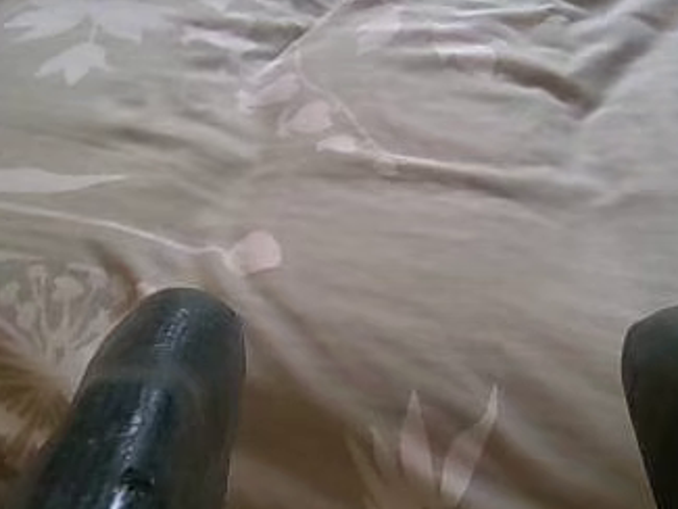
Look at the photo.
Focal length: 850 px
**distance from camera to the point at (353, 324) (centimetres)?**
29.4 cm

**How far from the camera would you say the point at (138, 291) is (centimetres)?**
30.8 cm

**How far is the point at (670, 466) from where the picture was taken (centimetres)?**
8.7 cm

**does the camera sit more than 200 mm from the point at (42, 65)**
yes

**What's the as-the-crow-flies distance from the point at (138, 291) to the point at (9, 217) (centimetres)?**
6.4 cm

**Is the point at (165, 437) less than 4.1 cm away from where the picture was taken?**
no

